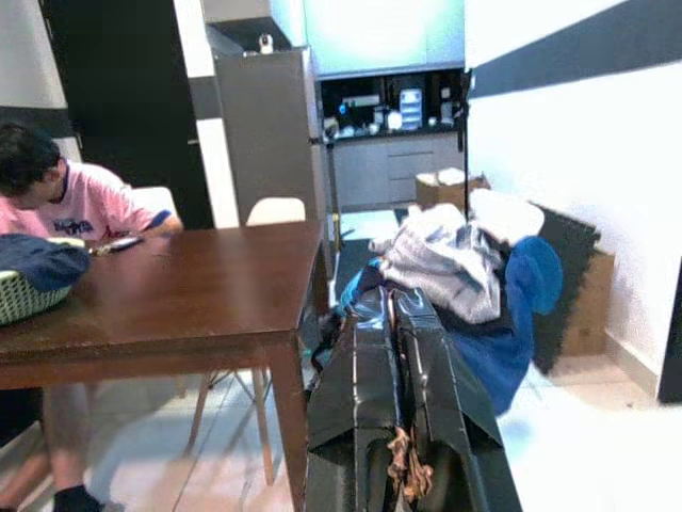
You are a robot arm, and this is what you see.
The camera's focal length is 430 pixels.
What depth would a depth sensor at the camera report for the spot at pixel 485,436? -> 66 mm
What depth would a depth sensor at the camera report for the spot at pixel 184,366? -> 594 mm
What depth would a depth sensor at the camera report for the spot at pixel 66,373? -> 597 mm
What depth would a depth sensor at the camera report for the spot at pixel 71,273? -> 734 mm
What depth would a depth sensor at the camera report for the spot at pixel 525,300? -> 604 mm
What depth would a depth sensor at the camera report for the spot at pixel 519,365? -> 603 mm
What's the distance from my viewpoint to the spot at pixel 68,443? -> 1140 mm
